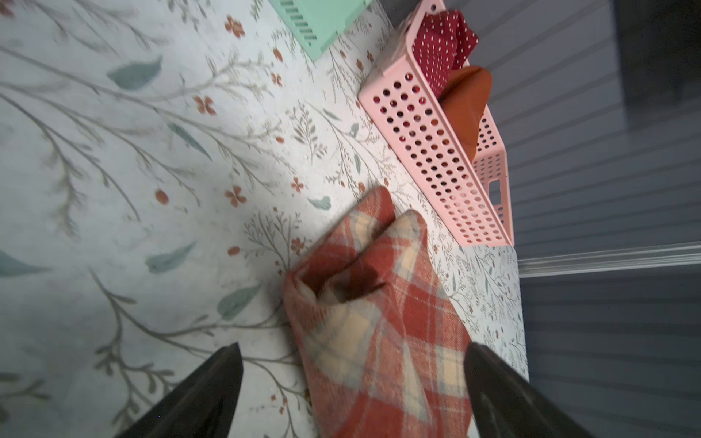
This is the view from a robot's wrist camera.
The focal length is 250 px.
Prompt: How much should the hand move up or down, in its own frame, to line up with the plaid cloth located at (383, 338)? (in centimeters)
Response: Down: 5.9 cm

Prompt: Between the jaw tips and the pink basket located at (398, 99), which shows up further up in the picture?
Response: The pink basket located at (398, 99)

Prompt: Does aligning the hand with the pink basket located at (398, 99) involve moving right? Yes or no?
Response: Yes

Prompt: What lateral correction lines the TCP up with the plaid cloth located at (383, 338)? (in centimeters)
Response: Right: 2.4 cm

